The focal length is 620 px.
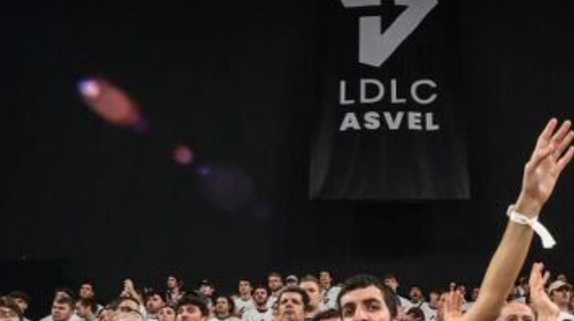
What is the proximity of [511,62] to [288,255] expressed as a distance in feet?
15.5

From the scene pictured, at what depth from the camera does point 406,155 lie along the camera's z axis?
340 inches

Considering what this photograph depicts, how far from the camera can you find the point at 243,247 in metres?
9.83

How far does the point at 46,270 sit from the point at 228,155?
3.23m

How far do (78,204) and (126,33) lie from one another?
2.92m

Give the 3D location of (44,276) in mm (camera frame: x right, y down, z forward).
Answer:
(-3588, 1791, 9978)

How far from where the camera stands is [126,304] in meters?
5.69

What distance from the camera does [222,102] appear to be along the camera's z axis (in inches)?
417

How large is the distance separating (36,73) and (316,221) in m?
5.23

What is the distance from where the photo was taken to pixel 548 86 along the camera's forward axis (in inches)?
380

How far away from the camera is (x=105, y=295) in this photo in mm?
10069

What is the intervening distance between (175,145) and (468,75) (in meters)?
4.82

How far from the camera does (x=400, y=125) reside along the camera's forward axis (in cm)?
870

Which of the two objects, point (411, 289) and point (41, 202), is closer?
point (411, 289)

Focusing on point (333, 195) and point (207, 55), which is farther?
point (207, 55)

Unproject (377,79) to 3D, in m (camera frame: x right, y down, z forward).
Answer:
(1.31, -1.14, 8.97)

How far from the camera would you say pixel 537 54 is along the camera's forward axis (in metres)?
9.83

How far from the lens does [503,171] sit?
30.9 ft

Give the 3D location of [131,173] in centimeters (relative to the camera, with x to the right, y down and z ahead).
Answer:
(-240, 24, 1051)

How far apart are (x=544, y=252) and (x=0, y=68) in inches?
362

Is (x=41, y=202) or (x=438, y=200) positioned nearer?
(x=438, y=200)
